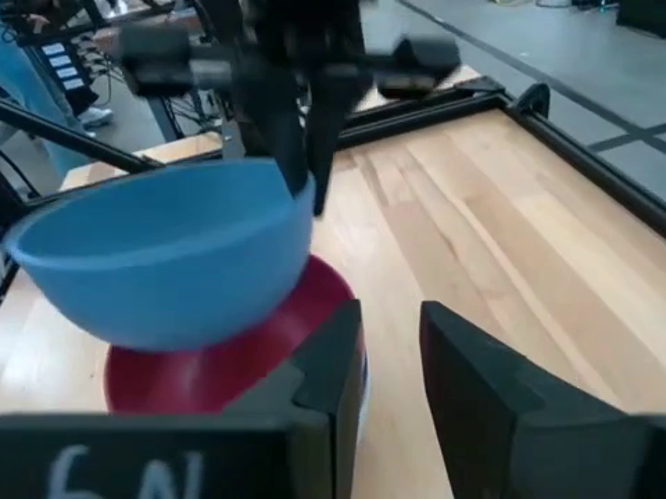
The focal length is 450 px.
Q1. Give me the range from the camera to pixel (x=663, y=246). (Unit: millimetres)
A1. 417 millimetres

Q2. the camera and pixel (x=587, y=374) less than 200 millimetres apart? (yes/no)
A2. no

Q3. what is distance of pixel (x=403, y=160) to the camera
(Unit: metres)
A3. 0.628 metres

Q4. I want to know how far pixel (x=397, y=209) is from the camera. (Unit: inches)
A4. 21.4 inches

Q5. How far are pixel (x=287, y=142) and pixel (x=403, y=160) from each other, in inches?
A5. 16.0 inches

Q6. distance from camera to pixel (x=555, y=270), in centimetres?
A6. 42.2 centimetres

